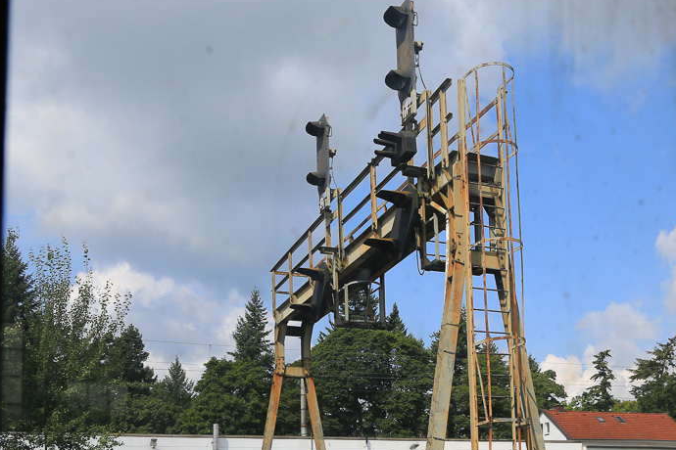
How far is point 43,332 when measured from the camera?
12512mm

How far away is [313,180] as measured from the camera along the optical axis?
15.2 metres

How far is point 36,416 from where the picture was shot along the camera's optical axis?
41.5 feet

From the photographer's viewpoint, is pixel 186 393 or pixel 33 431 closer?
pixel 33 431

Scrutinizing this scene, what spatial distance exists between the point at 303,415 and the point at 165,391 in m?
31.5

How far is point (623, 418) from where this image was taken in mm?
38626

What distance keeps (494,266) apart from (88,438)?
7.78m

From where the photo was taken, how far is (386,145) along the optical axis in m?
11.5

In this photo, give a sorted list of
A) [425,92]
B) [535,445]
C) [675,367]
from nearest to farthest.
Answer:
1. [535,445]
2. [425,92]
3. [675,367]

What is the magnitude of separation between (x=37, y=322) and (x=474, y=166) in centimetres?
740

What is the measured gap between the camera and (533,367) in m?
49.7

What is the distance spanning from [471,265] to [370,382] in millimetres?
46913

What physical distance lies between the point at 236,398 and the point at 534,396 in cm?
4537

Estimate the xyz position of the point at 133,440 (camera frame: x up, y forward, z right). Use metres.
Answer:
(-7.65, 27.80, -7.19)

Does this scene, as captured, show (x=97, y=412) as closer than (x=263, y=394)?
Yes

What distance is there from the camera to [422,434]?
48456mm

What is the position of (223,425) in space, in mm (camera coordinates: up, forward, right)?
(-13416, 52179, -7604)

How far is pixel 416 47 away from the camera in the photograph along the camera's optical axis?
11.5 m

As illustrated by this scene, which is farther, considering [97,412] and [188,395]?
[188,395]

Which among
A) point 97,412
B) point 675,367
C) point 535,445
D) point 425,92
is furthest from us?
point 675,367

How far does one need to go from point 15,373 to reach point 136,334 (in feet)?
36.5

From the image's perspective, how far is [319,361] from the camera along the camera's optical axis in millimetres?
57571

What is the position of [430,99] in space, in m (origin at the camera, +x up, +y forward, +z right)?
(1.79, 11.20, 1.33)
